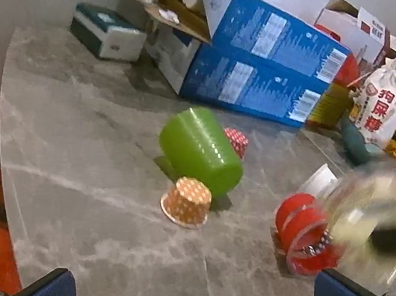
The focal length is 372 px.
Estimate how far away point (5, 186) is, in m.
0.29
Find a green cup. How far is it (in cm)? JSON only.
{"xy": [200, 149], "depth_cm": 38.0}
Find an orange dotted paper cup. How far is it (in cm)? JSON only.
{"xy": [187, 203], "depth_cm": 34.4}
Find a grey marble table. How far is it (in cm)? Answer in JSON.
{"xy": [105, 232], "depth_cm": 30.3}
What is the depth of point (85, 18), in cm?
62.3
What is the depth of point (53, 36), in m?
0.61
